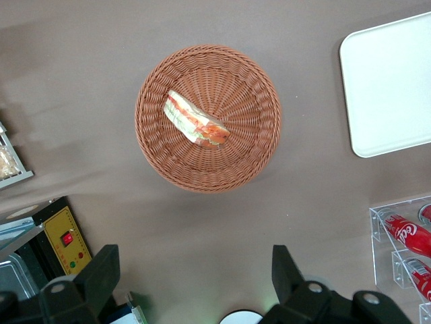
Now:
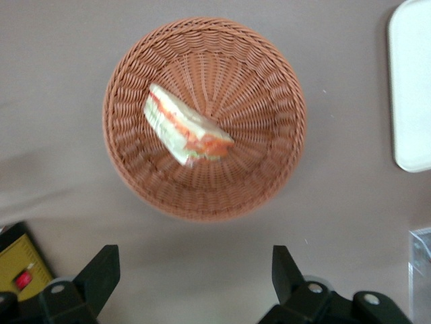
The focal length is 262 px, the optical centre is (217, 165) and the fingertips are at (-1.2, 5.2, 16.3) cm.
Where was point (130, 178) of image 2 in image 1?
[153, 159]
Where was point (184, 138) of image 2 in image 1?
[194, 125]
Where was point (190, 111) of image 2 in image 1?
[197, 109]
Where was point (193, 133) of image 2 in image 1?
[200, 121]
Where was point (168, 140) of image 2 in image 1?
[183, 127]
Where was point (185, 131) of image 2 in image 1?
[195, 120]
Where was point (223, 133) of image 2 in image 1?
[222, 126]
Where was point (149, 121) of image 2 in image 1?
[168, 116]
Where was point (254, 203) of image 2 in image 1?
[244, 178]
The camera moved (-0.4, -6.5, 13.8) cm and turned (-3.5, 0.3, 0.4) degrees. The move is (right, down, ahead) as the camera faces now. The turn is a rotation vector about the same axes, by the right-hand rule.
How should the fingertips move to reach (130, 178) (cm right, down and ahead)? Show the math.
Match in image 1: (153, 159)
Lens distortion: small
Without the rotation = (153, 159) rotated by (3.5, -0.3, -0.4) degrees = (151, 143)
Parallax in y = 143 - 178 = -35 px
Pixels from centre = 143 - 165 = -22 px
Depth = (focal length * move down - pixels from centre * move ahead) / parallax = (262 * (-6.5) - (-22) * 13.8) / (-35) = (-1703 - (-303.6)) / (-35) = -1399.4 / (-35) = 40.0 cm
Right of the camera = (x - centre x) * depth / focal length = (130 - 217) * 40.0 / 262 = -13.3 cm
Down from the camera = (y - centre y) * depth / focal length = (178 - 165) * 40.0 / 262 = 2.0 cm
Offset = (right, down, depth) - fingertips = (-13.3, 2.0, 40.0) - (-1.2, 5.2, 16.3) = (-12.1, -3.2, 23.7) cm
Would the fingertips close on that exact spot? no
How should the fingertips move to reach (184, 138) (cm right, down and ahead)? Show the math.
Match in image 1: (194, 125)
Lens distortion: small
Without the rotation = (194, 125) rotated by (3.5, -0.3, -0.4) degrees = (192, 109)
Parallax in y = 109 - 138 = -29 px
Pixels from centre = 109 - 165 = -56 px
Depth = (focal length * move down - pixels from centre * move ahead) / parallax = (262 * (-6.5) - (-56) * 13.8) / (-29) = (-1703 - (-772.8)) / (-29) = -930.2 / (-29) = 32.1 cm
Right of the camera = (x - centre x) * depth / focal length = (184 - 217) * 32.1 / 262 = -4.0 cm
Down from the camera = (y - centre y) * depth / focal length = (138 - 165) * 32.1 / 262 = -3.3 cm
Offset = (right, down, depth) - fingertips = (-4.0, -3.3, 32.1) - (-1.2, 5.2, 16.3) = (-2.8, -8.5, 15.8) cm
Would the fingertips close on that exact spot? no
